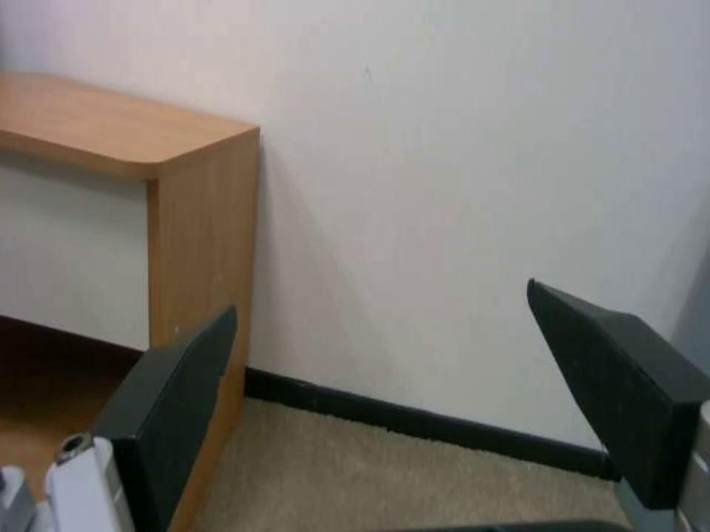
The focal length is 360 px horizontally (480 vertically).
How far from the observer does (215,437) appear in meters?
0.636

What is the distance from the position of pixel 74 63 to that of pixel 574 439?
1.137 metres

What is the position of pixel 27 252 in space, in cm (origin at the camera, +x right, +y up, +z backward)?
(-34.2, 1.0, -37.1)

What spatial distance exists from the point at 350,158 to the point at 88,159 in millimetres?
414

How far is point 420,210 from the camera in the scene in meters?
0.672

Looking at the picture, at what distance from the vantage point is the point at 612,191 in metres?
0.642

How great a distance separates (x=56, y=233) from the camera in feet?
1.193

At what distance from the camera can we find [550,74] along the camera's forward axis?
60.0 centimetres

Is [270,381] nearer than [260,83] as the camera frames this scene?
No

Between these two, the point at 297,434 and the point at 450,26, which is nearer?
the point at 450,26

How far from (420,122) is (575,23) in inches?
10.59

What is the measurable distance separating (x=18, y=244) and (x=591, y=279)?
862mm

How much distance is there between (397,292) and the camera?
0.717 meters

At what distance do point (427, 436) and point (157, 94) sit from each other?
74.1cm

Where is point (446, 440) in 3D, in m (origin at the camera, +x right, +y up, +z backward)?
(0.199, -0.290, -0.794)

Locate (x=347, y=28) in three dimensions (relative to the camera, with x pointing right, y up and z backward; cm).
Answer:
(-1.4, 29.8, -60.1)

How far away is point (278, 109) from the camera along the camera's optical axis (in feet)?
2.097

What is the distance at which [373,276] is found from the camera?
2.334ft

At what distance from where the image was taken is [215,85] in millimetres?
634

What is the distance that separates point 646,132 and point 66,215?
83.9 cm
